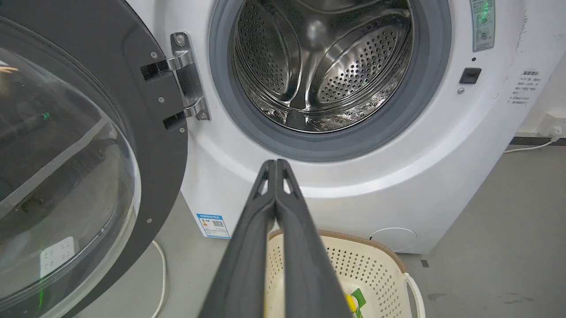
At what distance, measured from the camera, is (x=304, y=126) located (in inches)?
19.56

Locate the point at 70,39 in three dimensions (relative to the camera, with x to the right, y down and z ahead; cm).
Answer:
(-21.2, -11.7, 20.4)

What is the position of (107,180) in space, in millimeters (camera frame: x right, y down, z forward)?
(-238, 35, 288)

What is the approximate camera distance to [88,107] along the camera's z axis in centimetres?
24.1

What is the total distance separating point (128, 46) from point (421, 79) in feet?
1.269

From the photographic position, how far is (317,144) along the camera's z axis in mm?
435

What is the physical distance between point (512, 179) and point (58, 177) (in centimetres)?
123.9

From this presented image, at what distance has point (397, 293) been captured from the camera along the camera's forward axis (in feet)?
1.331

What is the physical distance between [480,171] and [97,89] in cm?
58.0

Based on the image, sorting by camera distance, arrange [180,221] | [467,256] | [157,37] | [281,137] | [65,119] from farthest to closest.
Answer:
[180,221]
[467,256]
[281,137]
[157,37]
[65,119]

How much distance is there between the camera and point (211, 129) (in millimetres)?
406

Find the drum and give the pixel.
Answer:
(323, 66)

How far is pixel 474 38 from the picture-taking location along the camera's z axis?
0.259 m

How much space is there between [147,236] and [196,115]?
0.721 ft

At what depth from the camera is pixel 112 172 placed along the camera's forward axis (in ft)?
0.935

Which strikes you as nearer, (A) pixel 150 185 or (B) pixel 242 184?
(A) pixel 150 185

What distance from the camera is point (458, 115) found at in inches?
12.75

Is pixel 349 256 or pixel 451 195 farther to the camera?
pixel 349 256
